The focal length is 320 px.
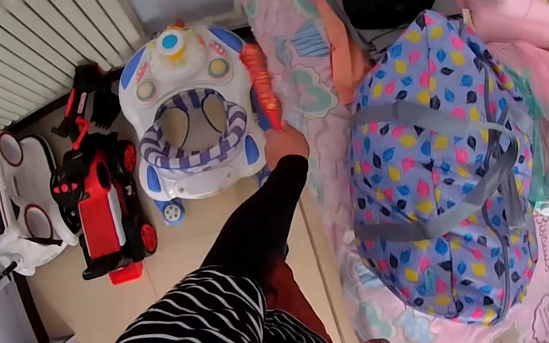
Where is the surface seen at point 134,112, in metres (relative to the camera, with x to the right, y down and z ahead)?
(-0.462, -0.207, 0.982)

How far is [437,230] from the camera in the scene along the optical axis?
0.441 meters

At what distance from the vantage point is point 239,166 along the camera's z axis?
996 mm

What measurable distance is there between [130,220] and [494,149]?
4.098 feet

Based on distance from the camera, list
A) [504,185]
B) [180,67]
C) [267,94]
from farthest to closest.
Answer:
[180,67] → [267,94] → [504,185]

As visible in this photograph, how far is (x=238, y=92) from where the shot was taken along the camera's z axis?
991 millimetres

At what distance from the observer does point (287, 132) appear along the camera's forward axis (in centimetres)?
63.3

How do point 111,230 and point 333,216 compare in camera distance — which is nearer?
point 333,216

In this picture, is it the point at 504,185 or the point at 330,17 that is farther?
the point at 330,17

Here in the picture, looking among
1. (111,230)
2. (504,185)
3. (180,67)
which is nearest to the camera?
(504,185)

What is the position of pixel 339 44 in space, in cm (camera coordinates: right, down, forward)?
(14.9, -31.5, 73.3)

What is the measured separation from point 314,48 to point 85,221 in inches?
41.27

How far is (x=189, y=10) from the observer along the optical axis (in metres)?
1.085

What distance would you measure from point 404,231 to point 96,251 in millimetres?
1133

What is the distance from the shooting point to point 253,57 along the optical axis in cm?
72.8

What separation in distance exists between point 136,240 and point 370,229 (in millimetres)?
978

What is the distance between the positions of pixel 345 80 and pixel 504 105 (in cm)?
37.5

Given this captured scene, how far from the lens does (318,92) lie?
29.40 inches

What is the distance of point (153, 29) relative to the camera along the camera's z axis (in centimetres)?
108.3

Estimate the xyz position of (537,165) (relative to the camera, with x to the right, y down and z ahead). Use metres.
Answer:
(0.580, -0.039, 0.543)

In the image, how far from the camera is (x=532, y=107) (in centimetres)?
54.7

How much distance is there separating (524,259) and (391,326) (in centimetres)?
40.2
